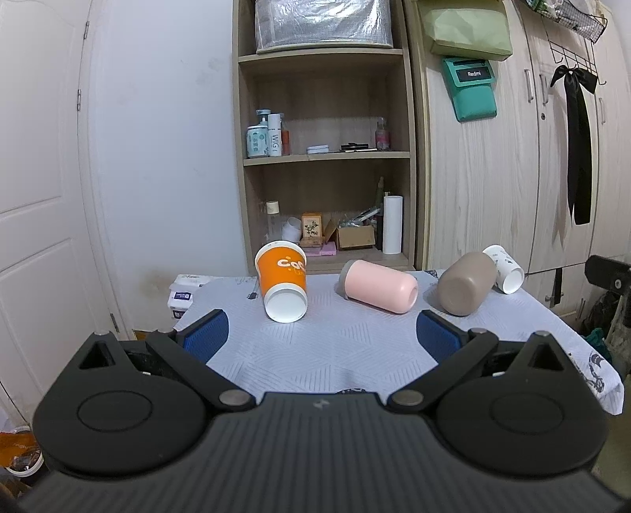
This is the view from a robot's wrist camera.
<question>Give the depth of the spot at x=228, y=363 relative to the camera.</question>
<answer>Around 30.9cm</answer>
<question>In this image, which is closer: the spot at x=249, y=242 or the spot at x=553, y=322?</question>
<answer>The spot at x=553, y=322</answer>
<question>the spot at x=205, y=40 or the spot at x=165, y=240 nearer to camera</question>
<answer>The spot at x=205, y=40</answer>
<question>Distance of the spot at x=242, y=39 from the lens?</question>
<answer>Around 65.2cm</answer>
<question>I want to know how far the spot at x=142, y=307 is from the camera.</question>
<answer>Around 126.2cm</answer>
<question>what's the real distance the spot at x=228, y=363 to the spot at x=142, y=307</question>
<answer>Around 124.3cm</answer>
